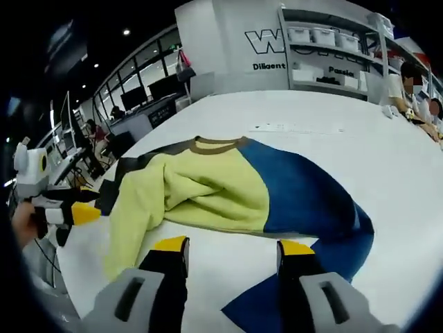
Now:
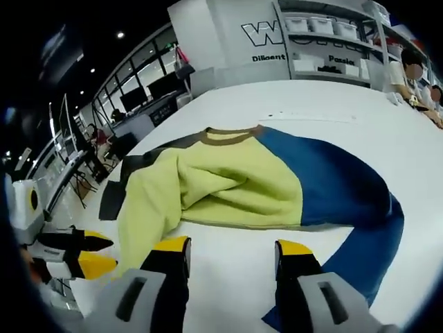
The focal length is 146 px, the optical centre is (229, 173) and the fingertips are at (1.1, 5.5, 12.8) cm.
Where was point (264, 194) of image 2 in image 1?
[236, 202]
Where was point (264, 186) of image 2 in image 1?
[237, 195]
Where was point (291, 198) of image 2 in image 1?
[260, 207]
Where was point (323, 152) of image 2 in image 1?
[298, 166]
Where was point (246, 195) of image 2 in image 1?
[220, 202]
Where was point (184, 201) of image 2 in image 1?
[167, 203]
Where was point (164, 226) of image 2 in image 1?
[148, 224]
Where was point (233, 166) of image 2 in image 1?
[213, 175]
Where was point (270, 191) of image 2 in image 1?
[242, 200]
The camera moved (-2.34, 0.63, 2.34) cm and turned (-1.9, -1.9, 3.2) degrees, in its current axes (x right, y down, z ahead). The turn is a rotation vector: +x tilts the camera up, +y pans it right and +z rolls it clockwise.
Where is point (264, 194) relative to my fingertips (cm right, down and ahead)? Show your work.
Match in image 1: (236, 202)
Lens distortion: small
With the camera's turn undone = (236, 202) rotated by (1.9, 1.9, -3.2) degrees = (242, 196)
Shift in x = 242 − 264 = -22 px
Pixels from centre = 242 − 229 = 13 px
Depth = (focal length × move right − pixels from centre × move ahead) / shift = (146 × (-2.34) − 13 × 2.34) / (-22) = (-341.64 − 30.42) / (-22) = -372.06 / (-22) = 16.9 cm
Right of the camera = (x − centre x) × depth / focal length = (264 − 229) × 16.9 / 146 = 4.1 cm
Down from the camera = (y − centre y) × depth / focal length = (194 − 173) × 16.9 / 146 = 2.4 cm
Offset = (right, down, depth) − fingertips = (4.1, 2.4, 16.9) − (1.1, 5.5, 12.8) = (3.0, -3.1, 4.1) cm
Between the fingers? no
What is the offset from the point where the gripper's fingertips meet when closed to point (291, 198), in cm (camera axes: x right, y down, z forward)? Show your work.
Match in image 1: (260, 207)
Lens distortion: too large to triangulate
Depth by eye ≈ 14.8 cm
Right of the camera ≈ 6.8 cm
Down from the camera ≈ 2.8 cm
Offset = (right, down, depth) − fingertips = (6.8, 2.8, 14.8) − (1.1, 5.5, 12.8) = (5.7, -2.7, 2.0) cm
Between the fingers? no
